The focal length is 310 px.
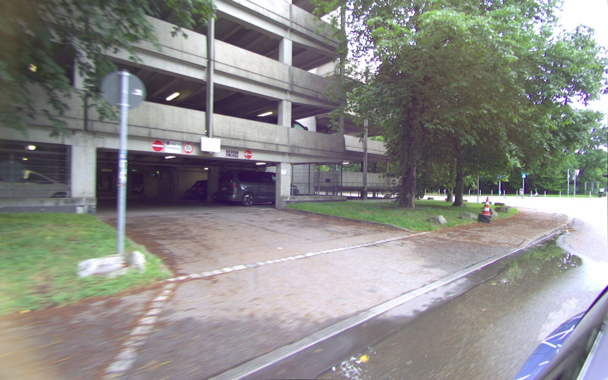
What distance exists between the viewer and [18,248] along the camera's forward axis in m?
5.07

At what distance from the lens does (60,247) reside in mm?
5332

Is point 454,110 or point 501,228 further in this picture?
point 501,228

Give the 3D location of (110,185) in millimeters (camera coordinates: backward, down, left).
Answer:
(-45268, -181, 27370)

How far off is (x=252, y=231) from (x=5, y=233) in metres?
5.08

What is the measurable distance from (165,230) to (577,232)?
13.9 m

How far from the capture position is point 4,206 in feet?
27.3

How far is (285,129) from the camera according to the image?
48.3ft

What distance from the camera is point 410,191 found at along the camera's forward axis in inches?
581

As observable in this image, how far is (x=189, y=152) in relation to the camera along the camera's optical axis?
1180cm

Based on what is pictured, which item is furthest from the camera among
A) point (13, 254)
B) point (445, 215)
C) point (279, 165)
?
point (279, 165)

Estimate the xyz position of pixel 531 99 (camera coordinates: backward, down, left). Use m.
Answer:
(-10.86, -2.88, -8.02)

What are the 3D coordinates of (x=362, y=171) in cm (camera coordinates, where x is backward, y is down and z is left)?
(-2659, -119, -526)

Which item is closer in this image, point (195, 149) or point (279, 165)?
point (195, 149)

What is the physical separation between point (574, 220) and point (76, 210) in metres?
20.1

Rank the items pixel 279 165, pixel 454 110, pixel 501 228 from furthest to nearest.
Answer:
pixel 279 165 > pixel 501 228 > pixel 454 110

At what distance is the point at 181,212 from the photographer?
39.6ft

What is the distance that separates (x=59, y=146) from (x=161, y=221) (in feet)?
12.5

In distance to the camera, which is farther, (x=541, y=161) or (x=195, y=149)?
(x=541, y=161)

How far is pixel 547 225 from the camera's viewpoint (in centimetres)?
1214

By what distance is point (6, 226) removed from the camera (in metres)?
6.72

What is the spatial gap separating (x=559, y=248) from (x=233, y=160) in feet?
53.8

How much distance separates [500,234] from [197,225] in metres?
9.16
